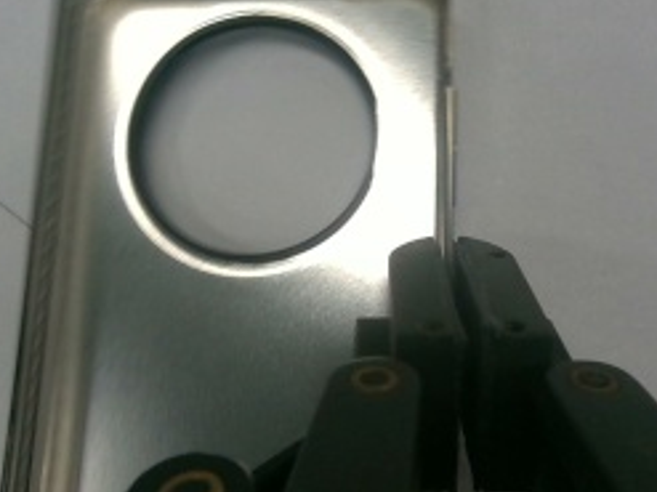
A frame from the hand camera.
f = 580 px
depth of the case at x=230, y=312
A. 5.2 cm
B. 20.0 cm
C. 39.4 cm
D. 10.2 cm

D

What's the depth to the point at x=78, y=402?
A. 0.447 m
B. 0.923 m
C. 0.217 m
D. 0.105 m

D

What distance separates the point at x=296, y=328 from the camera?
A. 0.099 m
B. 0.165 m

A

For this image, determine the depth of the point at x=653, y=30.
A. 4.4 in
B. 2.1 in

A

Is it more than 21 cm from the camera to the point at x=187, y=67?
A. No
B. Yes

A

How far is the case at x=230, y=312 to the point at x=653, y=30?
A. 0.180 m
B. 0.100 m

B

